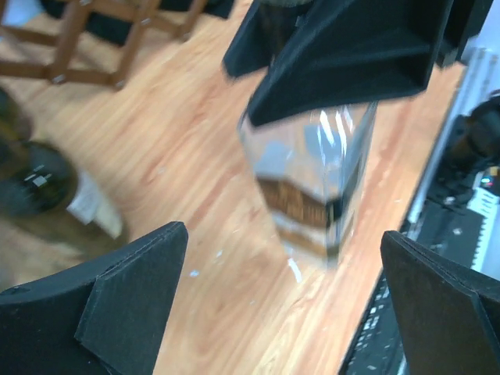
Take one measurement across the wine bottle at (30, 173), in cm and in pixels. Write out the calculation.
True span ≈ 6.7 cm
Edge pixels: (4, 218), (48, 144)
Span in the image = √((48 - 4)² + (218 - 144)²) = 86 px
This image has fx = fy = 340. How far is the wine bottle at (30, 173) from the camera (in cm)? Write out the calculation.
Distance = focal length · true span / span in the image = 340 · 6.7 / 86 = 26.5 cm
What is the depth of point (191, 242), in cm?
46.4
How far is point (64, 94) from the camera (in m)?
0.52
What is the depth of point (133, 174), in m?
0.49
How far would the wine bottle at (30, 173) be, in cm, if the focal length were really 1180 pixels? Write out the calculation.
Distance = focal length · true span / span in the image = 1180 · 6.7 / 86 = 91.9 cm
